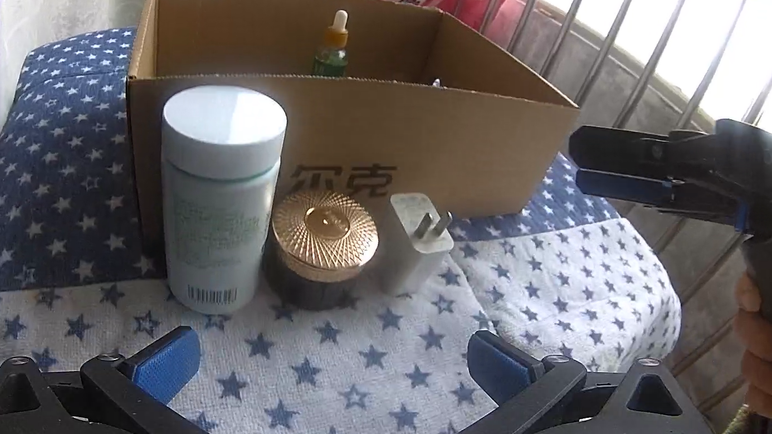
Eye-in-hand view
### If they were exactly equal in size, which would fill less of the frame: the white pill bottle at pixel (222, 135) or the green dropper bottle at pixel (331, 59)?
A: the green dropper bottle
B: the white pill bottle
A

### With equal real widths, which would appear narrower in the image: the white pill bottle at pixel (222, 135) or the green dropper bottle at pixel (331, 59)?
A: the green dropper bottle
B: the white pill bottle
A

